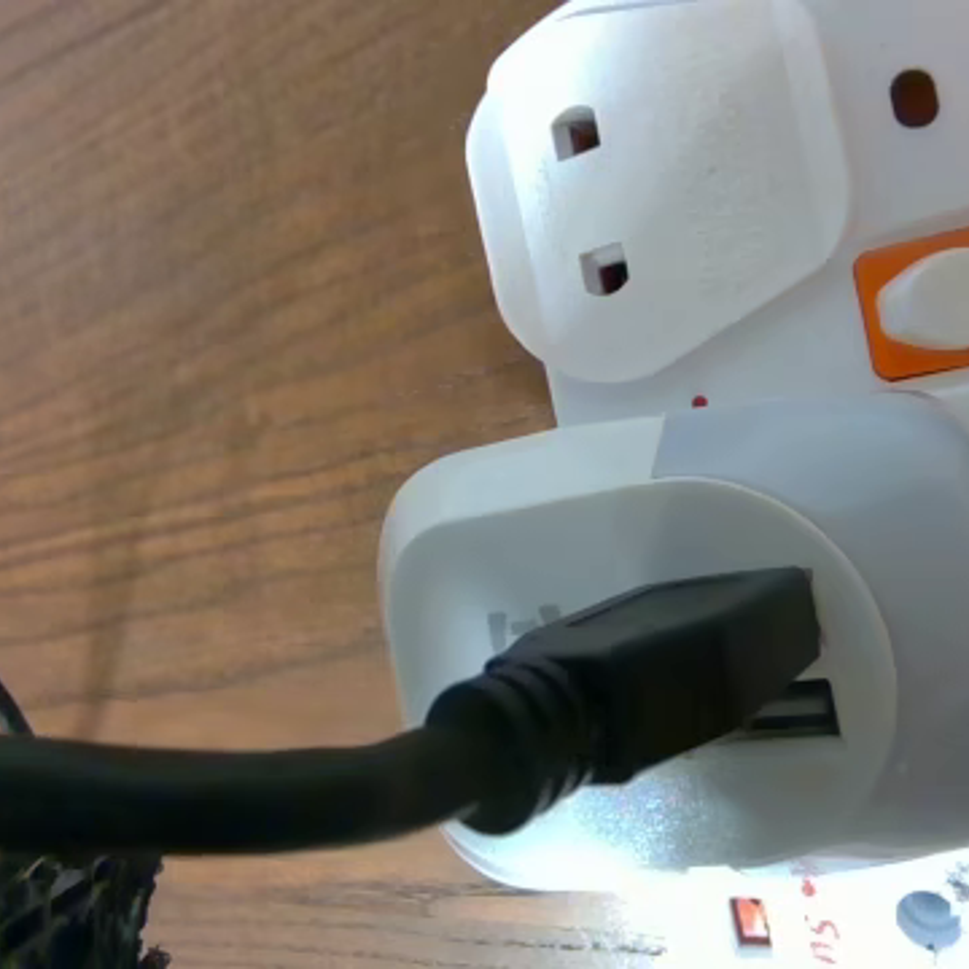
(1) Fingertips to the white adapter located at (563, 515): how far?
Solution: 1.3 inches
